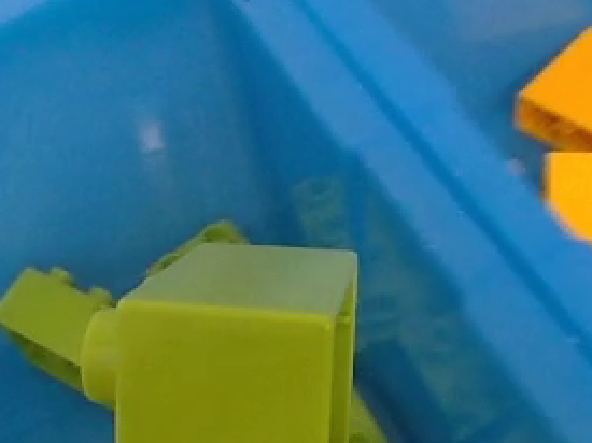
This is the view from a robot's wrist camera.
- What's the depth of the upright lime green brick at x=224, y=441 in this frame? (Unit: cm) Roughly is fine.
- The camera is 7 cm from the upright lime green brick at x=224, y=441.
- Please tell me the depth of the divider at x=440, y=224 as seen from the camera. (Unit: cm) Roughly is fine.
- Its depth is about 14 cm.
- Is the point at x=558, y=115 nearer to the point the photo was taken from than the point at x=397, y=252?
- no
